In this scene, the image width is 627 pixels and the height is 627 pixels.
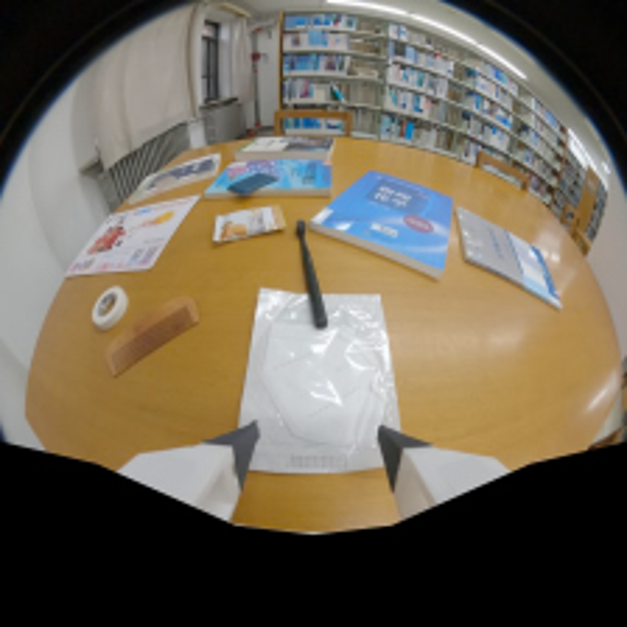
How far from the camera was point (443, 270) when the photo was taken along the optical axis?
1.031ft

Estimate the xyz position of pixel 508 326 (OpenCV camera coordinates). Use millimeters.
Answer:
(270, 15, 259)

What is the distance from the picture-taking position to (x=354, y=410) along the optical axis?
0.659ft

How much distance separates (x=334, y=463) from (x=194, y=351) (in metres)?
0.176

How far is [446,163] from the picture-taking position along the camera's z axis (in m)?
0.668

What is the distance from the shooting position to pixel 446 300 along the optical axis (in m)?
0.281

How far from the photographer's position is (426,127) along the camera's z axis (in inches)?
67.31

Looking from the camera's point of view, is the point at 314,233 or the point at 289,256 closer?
the point at 289,256

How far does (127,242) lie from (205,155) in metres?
0.497

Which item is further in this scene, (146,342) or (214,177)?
(214,177)

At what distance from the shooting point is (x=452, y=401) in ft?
0.675

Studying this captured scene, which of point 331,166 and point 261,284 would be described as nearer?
point 261,284

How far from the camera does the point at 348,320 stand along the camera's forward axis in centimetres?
25.8

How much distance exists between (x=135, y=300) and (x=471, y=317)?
0.451m

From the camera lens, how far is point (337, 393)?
0.211 metres

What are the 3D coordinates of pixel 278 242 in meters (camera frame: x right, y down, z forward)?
(-0.050, -0.105, 0.338)

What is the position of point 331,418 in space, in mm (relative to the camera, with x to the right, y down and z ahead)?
(15, 89, 197)

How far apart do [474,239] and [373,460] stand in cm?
39.8

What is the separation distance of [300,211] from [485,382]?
37.3 cm

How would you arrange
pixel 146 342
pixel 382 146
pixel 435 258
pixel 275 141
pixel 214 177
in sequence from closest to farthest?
pixel 146 342, pixel 435 258, pixel 214 177, pixel 275 141, pixel 382 146

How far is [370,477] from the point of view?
16.8 centimetres

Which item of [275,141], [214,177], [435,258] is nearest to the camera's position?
[435,258]

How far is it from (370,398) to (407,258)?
0.658 ft
